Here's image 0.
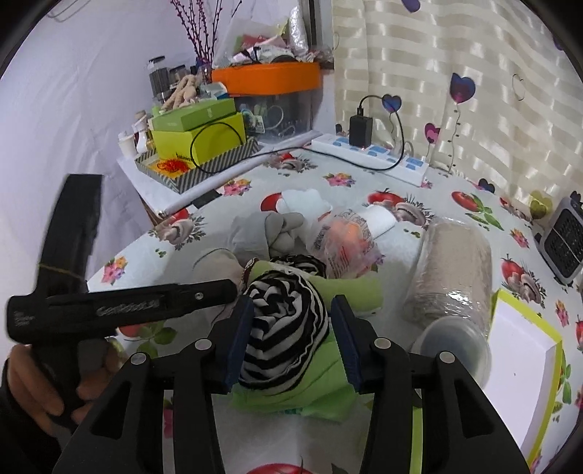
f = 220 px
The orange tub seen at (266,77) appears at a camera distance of 388 mm.
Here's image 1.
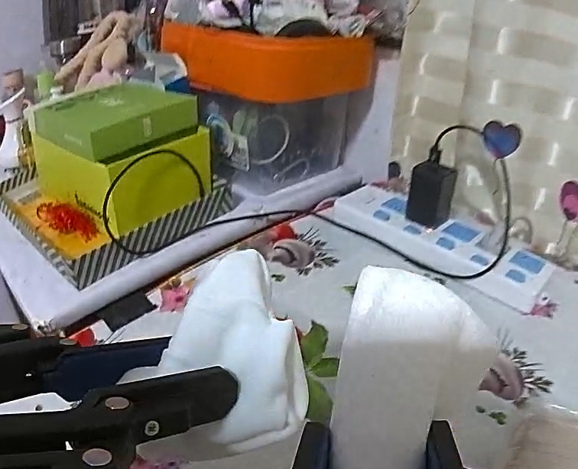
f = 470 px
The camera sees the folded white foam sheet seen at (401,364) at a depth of 109 mm.
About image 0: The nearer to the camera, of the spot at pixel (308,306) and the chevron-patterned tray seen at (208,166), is the spot at pixel (308,306).
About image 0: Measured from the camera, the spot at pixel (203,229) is 306 mm away.
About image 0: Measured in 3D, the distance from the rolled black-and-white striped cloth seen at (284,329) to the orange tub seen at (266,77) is 493 mm.
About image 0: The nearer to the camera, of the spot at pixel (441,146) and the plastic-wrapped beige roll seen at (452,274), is the plastic-wrapped beige roll seen at (452,274).
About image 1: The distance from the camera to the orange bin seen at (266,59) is 505 mm.
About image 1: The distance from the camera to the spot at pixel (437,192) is 476 mm.
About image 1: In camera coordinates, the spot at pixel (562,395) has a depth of 324 mm.
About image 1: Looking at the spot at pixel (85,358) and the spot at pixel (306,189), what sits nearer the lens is the spot at pixel (85,358).
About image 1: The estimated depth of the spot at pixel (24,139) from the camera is 674 mm.
